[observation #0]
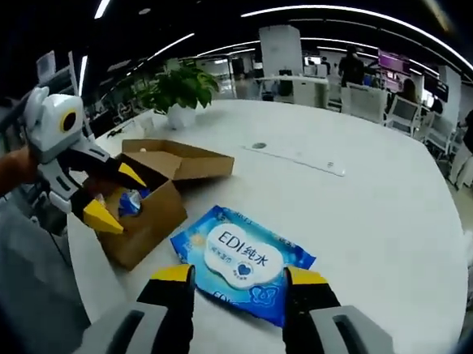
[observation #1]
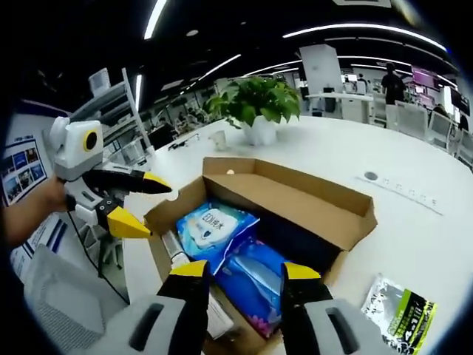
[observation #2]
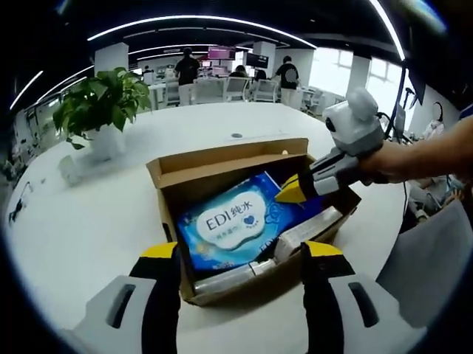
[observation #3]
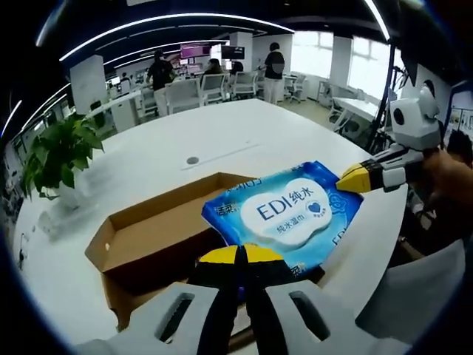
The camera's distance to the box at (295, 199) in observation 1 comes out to 250 millimeters.
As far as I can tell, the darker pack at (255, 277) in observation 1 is 146 millimeters from the camera.
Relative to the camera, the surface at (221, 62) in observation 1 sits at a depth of 4086 millimeters.
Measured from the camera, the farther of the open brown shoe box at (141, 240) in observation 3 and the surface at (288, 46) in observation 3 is the surface at (288, 46) in observation 3.
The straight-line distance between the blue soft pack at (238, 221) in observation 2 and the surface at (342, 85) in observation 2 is 5668 millimeters.
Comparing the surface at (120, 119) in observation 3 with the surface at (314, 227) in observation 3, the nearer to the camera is the surface at (314, 227) in observation 3.
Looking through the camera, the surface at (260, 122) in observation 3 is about 730 millimeters away.
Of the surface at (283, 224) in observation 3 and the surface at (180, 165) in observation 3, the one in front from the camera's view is the surface at (283, 224) in observation 3.
